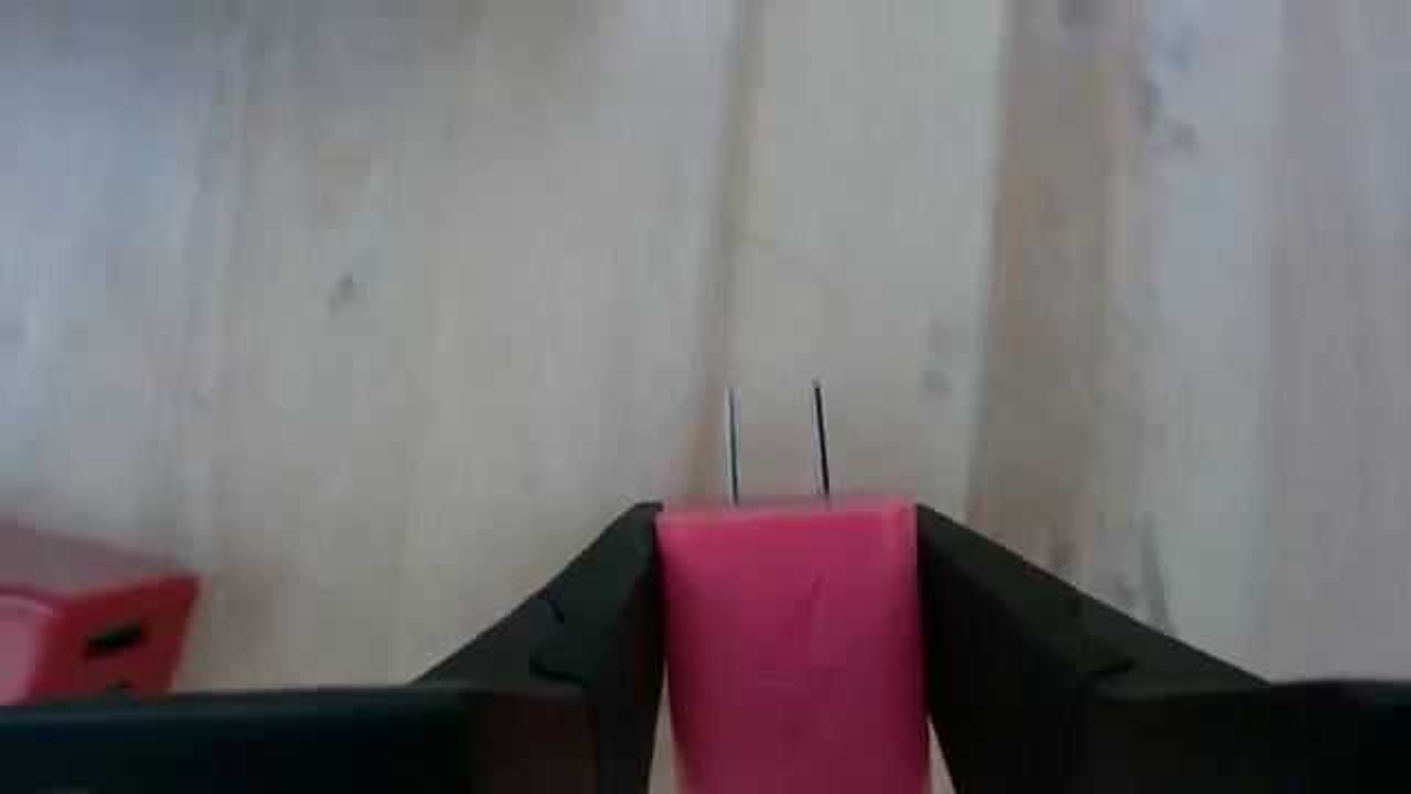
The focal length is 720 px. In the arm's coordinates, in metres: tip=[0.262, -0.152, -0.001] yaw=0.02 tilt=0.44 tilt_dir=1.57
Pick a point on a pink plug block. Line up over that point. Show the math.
Pink plug block: pixel (788, 629)
Where the gripper would land: (777, 529)
Gap right in the picture ≈ -0.002 m
Gap up in the picture ≈ -0.010 m
Picture right, in the arm's axes = (cos(yaw), sin(yaw)) = (cos(0.02), sin(0.02)) = (1.000, 0.020)
Picture up, in the arm's axes = (-sin(yaw), cos(yaw)) = (-0.020, 1.000)
Move = gap right * picture right + gap up * picture up = -0.002 * (1.000, 0.020) + (-0.010) * (-0.020, 1.000) = (-0.002, -0.010) m
Goal = tip + move = (0.262, -0.152) + (-0.002, -0.010) = (0.260, -0.162) m
Length of the move = sqrt((-0.002)^2 + (-0.010)^2) = 0.010 m
Lined up before moving (within 0.02 m)? 0.010 < 0.02, so yes
